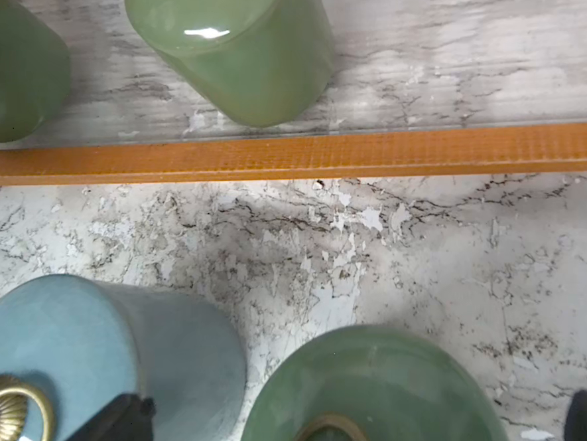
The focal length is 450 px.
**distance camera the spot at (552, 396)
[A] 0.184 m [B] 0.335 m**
A

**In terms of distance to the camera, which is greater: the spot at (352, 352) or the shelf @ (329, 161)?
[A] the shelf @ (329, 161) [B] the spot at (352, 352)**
A

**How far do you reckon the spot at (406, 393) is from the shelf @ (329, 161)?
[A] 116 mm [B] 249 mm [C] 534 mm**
A

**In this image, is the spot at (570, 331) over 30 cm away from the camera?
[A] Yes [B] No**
B

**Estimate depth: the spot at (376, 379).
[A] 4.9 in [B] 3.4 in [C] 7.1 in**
A

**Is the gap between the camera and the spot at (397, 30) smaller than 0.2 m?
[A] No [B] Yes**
A

